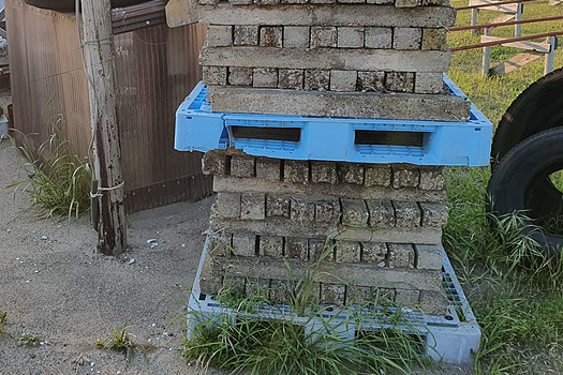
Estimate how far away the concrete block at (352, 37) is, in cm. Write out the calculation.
Edge pixels: (337, 37), (363, 37)
Physical size: about 11.8 cm
Size in pixels = 363 - 337 = 26 px
Focal length: about 680 px
Distance from the camera = focal length * physical size / size in pixels = 680 * 11.8 / 26 = 308.6 cm
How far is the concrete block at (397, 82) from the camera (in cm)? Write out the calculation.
Edge pixels: (384, 82), (414, 82)
Physical size: about 13.8 cm
Size in pixels = 414 - 384 = 30 px
Distance from the camera = focal length * physical size / size in pixels = 680 * 13.8 / 30 = 312.8 cm
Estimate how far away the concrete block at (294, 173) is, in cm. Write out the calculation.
Edge pixels: (282, 172), (309, 172)
Physical size: about 12.5 cm
Size in pixels = 309 - 282 = 27 px
Distance from the camera = focal length * physical size / size in pixels = 680 * 12.5 / 27 = 314.8 cm
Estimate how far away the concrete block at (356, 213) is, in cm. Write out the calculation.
Edge pixels: (342, 215), (369, 215)
Physical size: about 12.5 cm
Size in pixels = 369 - 342 = 27 px
Distance from the camera = focal length * physical size / size in pixels = 680 * 12.5 / 27 = 314.8 cm
